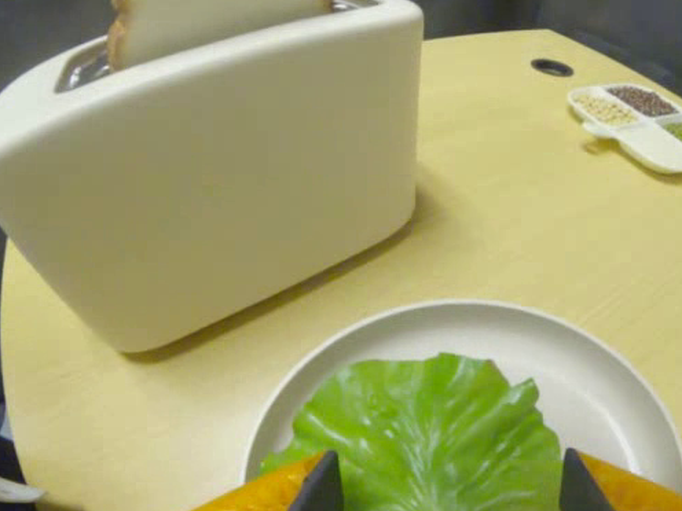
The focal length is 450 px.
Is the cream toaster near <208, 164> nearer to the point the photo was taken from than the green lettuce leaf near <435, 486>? no
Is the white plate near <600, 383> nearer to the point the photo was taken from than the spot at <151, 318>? yes
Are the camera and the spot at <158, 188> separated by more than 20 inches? no
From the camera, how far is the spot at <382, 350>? 219 millimeters
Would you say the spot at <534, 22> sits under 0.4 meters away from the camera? no
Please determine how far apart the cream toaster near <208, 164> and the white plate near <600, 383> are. 216 millimeters
